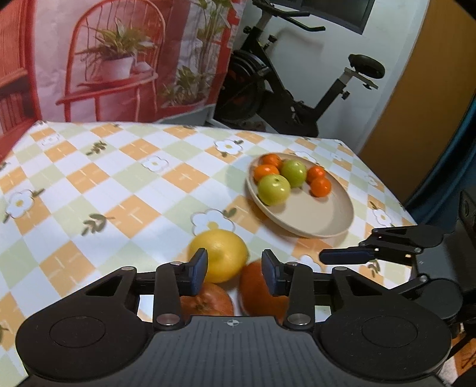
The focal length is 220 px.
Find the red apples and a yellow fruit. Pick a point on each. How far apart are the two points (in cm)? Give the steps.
Red apples: at (208, 301), depth ≈ 16.2 cm
Yellow fruit: at (220, 255), depth ≈ 19.8 cm
Gap across the image ≈ 3.0 cm
Depth gap = 19.8 − 16.2 = 3.6 cm
Straight-line distance = √(gap across the image² + depth gap²) = √(3.0² + 3.6²) = 4.7 cm
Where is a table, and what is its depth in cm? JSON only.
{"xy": [89, 190], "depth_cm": 26.8}
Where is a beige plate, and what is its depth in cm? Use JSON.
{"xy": [324, 217], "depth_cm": 34.4}
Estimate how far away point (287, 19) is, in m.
1.027
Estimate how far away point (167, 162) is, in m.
0.351
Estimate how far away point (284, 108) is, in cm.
120.1
